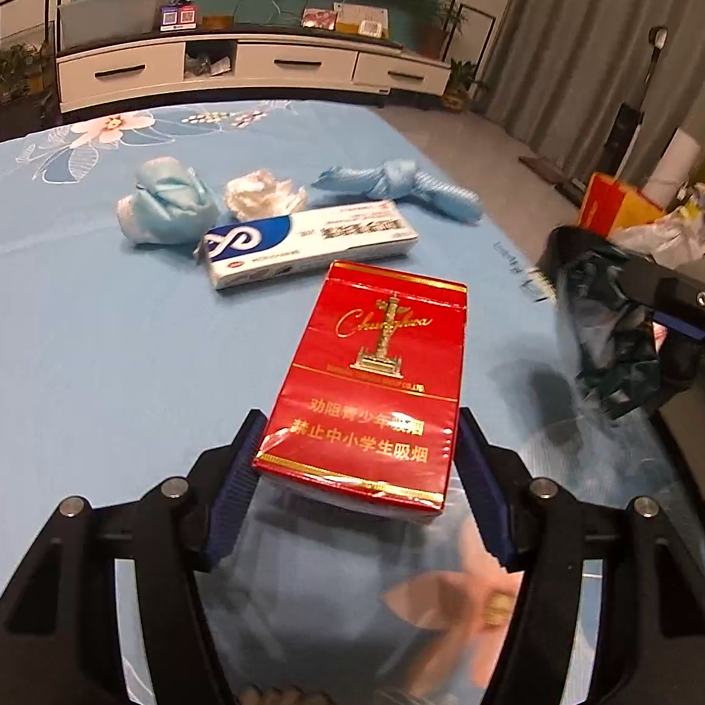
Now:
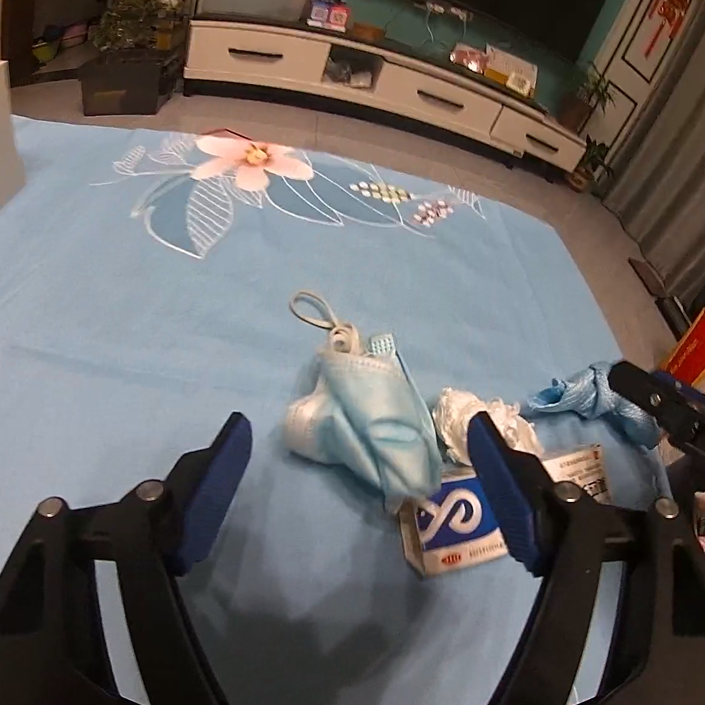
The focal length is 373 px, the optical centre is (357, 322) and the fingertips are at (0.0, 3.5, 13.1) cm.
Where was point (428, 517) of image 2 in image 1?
[215, 243]
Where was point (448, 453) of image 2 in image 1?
[236, 216]
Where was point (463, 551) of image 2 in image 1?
[245, 260]
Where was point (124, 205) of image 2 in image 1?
[27, 175]
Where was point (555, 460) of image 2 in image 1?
[332, 208]
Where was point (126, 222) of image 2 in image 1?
[29, 182]
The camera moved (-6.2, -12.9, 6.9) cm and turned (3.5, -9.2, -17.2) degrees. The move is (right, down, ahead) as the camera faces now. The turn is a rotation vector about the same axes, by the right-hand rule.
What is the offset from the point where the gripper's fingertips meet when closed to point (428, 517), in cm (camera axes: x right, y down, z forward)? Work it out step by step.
Same point in image 1: (215, 243)
Lens distortion: too large to triangulate
Depth ≈ 13.5 cm
Right of the camera ≈ 2.9 cm
Down from the camera ≈ 7.9 cm
Offset = (right, down, depth) − fingertips = (2.9, 7.9, 13.5) − (0.0, 3.5, 13.1) = (2.9, 4.4, 0.4) cm
Between the fingers? no
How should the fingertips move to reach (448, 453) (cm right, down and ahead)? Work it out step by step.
Same point in image 1: (236, 216)
Lens distortion: too large to triangulate
Depth ≈ 16.3 cm
Right of the camera ≈ 4.2 cm
Down from the camera ≈ 6.1 cm
Offset = (right, down, depth) − fingertips = (4.2, 6.1, 16.3) − (0.0, 3.5, 13.1) = (4.2, 2.6, 3.2) cm
Between the fingers? no
